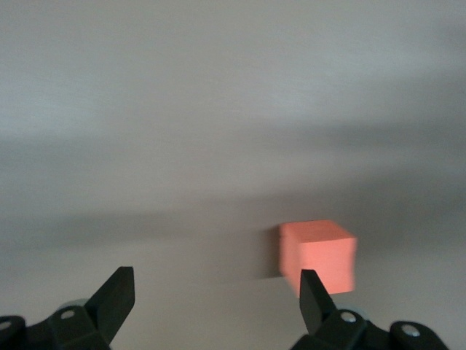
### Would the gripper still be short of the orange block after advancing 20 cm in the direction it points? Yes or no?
No

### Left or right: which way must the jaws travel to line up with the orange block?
right

